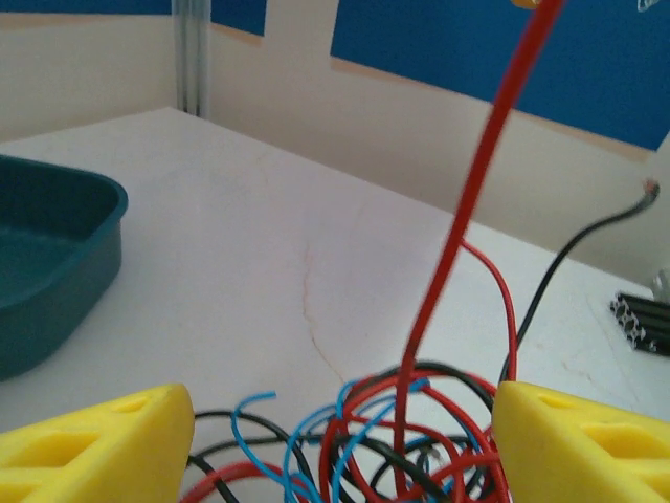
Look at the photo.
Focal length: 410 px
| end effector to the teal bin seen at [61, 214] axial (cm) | 23 |
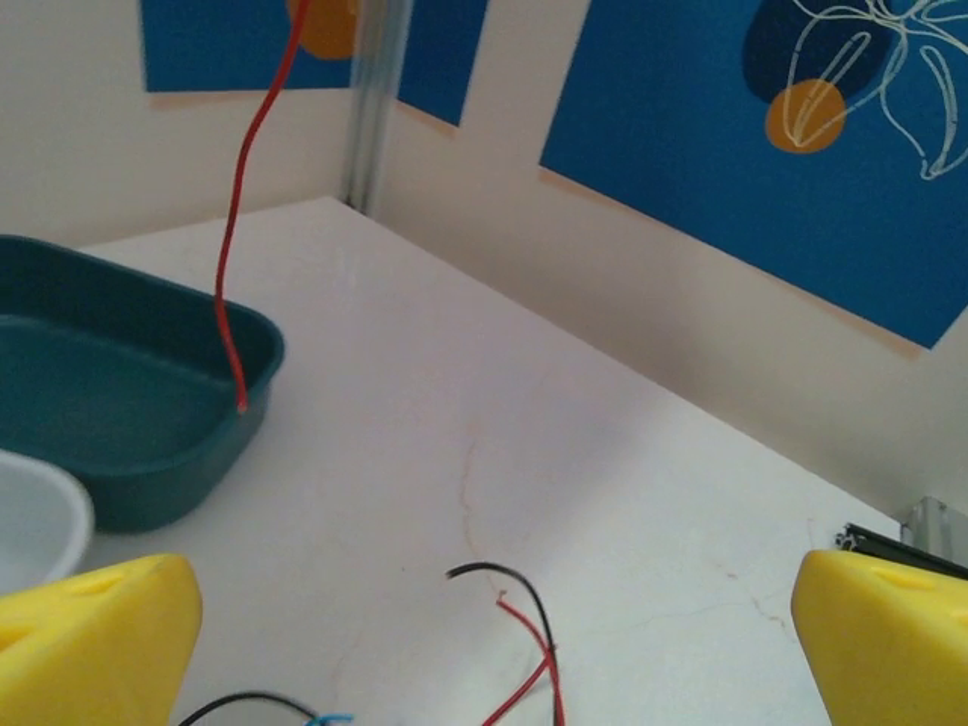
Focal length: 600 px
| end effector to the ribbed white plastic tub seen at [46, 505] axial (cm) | 15 |
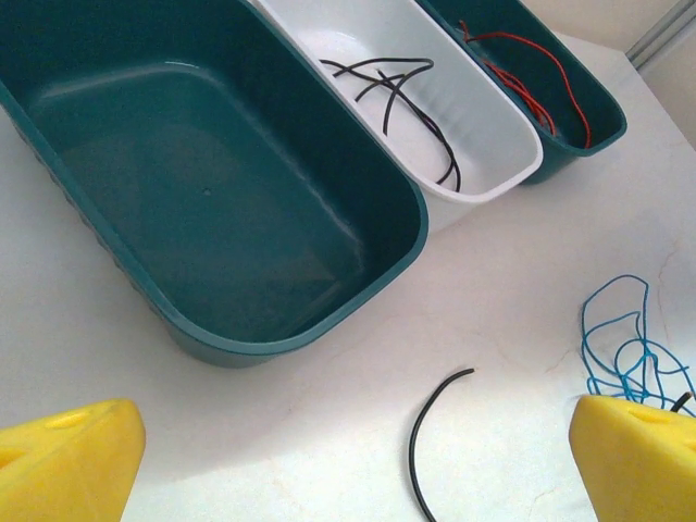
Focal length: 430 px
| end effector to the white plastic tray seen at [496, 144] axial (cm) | 31 |
